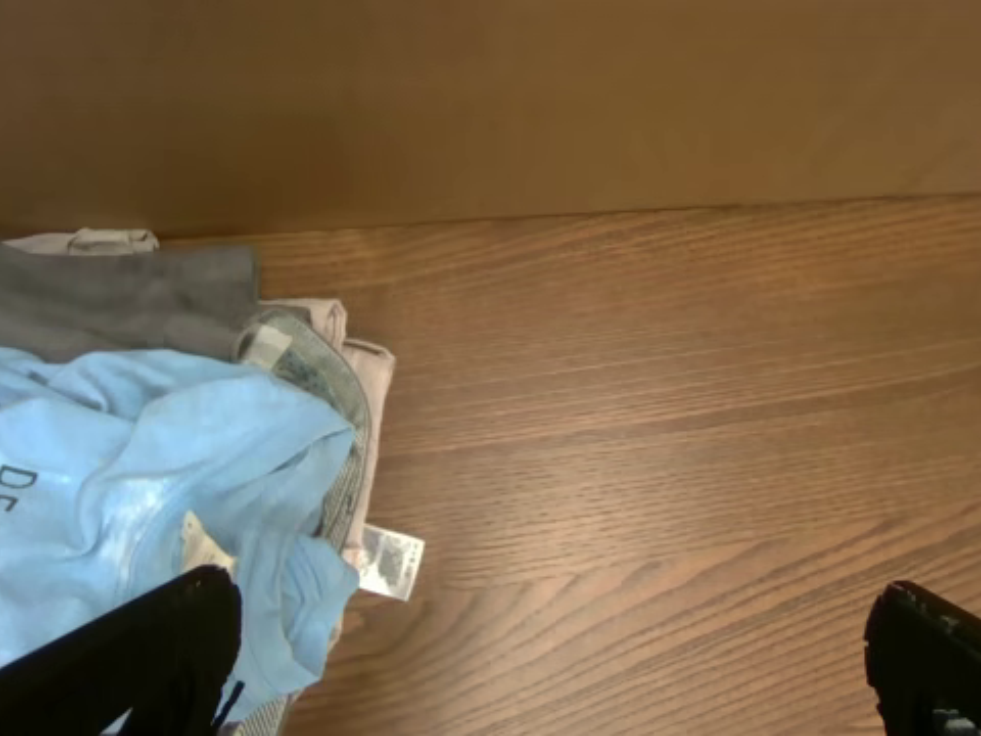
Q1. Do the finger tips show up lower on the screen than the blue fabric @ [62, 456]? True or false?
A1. True.

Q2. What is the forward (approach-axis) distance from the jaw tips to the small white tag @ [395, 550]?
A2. 24.0 centimetres.

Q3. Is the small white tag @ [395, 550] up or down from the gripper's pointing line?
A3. Down.

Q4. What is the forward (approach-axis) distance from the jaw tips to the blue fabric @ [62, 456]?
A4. 16.5 centimetres.

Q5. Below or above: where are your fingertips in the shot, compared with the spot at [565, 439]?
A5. Below.

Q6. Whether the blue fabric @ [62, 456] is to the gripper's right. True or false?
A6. False.

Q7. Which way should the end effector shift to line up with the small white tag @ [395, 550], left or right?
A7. Left.

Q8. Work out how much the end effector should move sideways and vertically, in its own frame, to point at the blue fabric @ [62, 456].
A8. Left 21.2 centimetres; down 8.5 centimetres.

